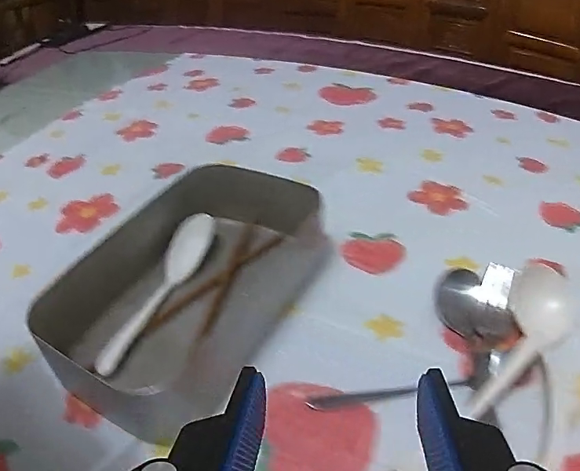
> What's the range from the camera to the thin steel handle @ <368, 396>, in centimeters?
27.7 cm.
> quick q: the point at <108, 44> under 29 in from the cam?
No.
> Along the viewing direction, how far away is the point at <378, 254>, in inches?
15.0 in.
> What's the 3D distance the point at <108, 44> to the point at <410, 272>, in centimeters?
150.5 cm.
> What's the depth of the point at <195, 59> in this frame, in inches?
33.3 in.
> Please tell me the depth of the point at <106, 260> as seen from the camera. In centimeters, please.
33.1 cm.
